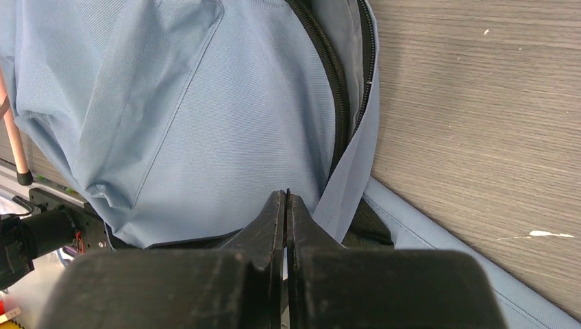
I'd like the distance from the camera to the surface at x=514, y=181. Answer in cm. roughly 23.2 centimeters
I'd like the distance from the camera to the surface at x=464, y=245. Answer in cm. roughly 25.2 centimeters
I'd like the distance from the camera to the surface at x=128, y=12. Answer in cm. roughly 22.2 centimeters
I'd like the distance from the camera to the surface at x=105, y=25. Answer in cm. roughly 24.1 centimeters
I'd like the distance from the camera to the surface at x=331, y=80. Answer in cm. roughly 21.4 centimeters
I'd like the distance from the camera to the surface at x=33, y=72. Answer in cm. roughly 27.8 centimeters
